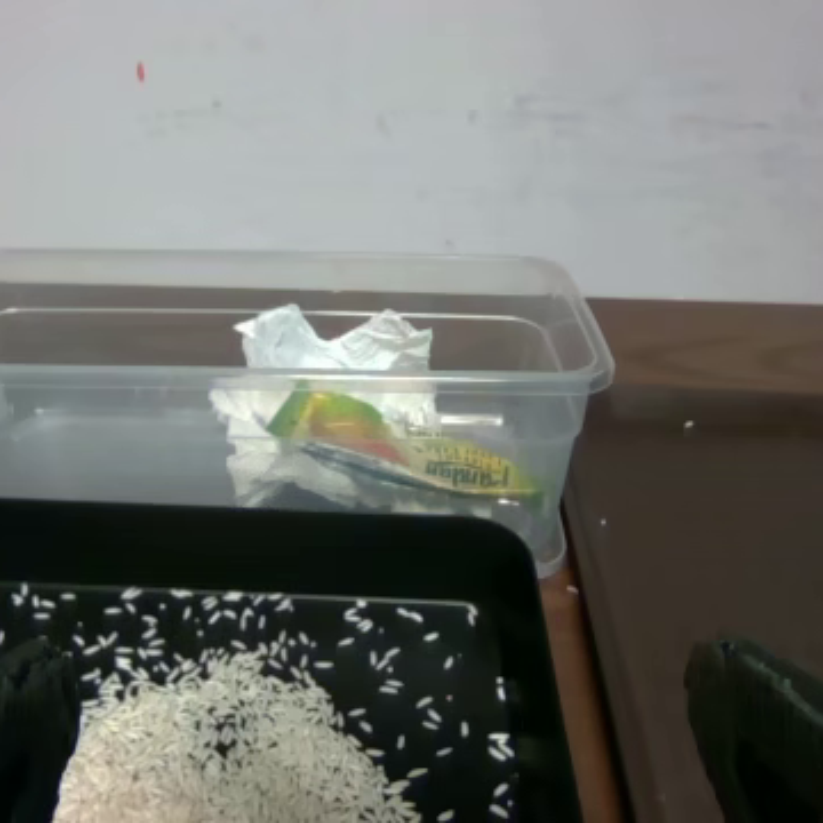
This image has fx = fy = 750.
### Please report the distance between the fingertips and the black tray @ (430,563). Give it in centimetres. Tell me briefly.
Looks like 23 cm.

